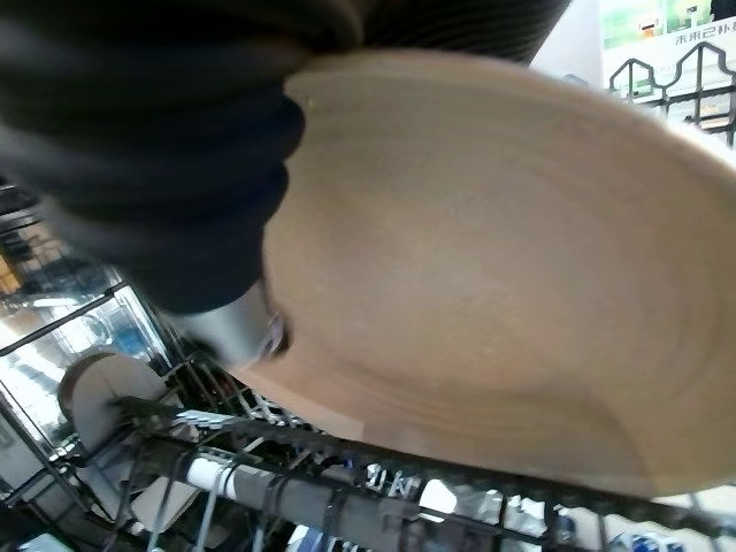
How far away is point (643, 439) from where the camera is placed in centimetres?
8.8

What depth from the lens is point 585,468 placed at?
3.79 inches

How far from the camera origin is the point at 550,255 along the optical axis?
0.241 feet

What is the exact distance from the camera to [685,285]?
6.3cm

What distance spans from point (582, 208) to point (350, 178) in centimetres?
4.5

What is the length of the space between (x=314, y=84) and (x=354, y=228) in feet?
0.119

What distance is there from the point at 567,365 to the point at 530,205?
0.046 metres

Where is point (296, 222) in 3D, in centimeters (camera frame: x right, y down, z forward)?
(-1.4, -1.9, 9.7)

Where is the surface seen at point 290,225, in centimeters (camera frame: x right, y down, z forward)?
(-1.6, -1.8, 9.8)

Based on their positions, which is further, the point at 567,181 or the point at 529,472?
the point at 529,472

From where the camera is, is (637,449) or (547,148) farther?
(637,449)

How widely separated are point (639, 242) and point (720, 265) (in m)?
0.011

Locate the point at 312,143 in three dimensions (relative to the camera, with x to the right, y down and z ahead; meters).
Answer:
(-0.008, -0.031, 0.075)

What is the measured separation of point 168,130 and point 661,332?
0.096 meters

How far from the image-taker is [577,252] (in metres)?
0.070

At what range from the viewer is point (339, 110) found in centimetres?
6.5

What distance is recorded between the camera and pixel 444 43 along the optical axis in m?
0.065

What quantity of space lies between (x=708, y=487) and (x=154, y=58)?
13.7 centimetres

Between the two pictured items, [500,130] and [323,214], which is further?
[323,214]

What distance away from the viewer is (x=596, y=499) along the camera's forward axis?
0.091 meters

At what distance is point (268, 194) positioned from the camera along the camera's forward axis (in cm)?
6.4
